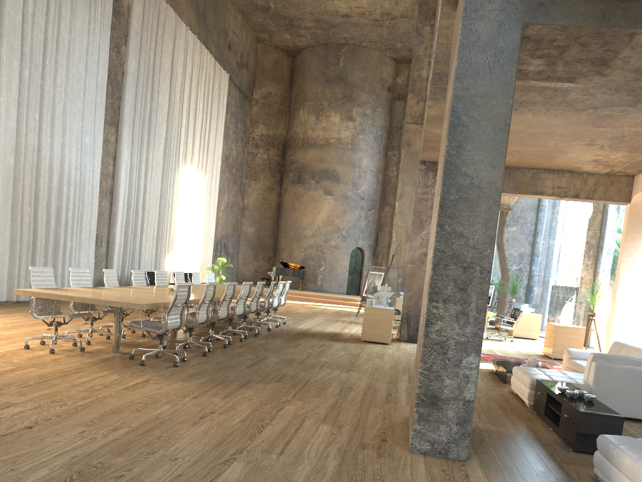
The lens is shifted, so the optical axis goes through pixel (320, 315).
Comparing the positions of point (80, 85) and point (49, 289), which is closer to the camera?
point (49, 289)

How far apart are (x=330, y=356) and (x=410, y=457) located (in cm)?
469

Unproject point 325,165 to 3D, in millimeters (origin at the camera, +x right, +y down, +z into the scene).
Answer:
(216, -6881, 25267)

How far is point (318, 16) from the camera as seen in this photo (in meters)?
22.3

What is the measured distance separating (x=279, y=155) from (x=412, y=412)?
24210 mm

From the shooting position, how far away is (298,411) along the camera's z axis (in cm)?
521

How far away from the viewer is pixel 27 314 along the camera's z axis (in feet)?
32.9

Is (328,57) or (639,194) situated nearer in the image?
(639,194)

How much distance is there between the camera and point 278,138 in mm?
26763

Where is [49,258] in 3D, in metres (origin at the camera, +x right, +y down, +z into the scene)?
(-5.99, -1.25, 12.14)

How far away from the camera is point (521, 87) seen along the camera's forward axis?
6847mm

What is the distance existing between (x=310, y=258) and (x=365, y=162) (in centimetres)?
513

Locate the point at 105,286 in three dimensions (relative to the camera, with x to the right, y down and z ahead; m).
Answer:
(-3.31, -0.45, 8.47)

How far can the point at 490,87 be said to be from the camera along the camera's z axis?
406 cm

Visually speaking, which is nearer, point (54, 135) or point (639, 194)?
point (639, 194)

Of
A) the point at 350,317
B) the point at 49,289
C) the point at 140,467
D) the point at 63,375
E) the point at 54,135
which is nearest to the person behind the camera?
the point at 140,467

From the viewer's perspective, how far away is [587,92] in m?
6.79

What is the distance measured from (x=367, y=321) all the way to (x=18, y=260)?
722 cm

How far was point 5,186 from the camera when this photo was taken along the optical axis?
35.0ft

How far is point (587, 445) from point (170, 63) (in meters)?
16.5

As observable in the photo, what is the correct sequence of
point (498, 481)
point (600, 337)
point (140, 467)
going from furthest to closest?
point (600, 337) → point (498, 481) → point (140, 467)

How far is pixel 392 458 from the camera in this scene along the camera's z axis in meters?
4.13

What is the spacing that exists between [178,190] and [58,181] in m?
6.47
